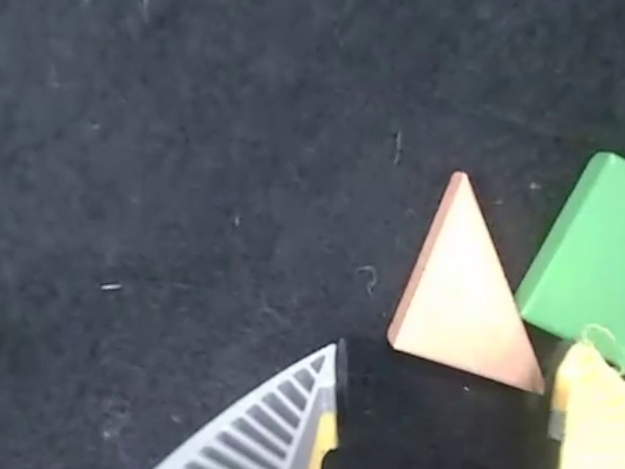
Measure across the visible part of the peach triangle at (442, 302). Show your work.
Physical span ≈ 2.5 cm
Opposite edges: (390, 322), (506, 279)
Span in pixels = √((506 - 390)² + (322 - 279)²) = 124 px
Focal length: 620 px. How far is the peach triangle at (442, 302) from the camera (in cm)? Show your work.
Distance = focal length · physical span / span in pixels = 620 · 2.5 / 124 = 12.5 cm
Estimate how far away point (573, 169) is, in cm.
12.6
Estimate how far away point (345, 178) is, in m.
0.124
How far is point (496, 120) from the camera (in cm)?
12.3
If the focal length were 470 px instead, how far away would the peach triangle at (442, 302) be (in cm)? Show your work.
Distance = focal length · physical span / span in pixels = 470 · 2.5 / 124 = 9.5 cm
